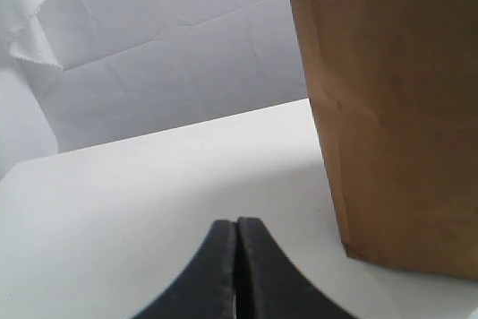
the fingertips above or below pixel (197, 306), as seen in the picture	above
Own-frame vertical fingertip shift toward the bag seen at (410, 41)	up
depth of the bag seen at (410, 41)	23.0 cm
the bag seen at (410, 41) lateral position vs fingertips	9.0 cm to the right
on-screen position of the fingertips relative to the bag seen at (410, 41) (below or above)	below
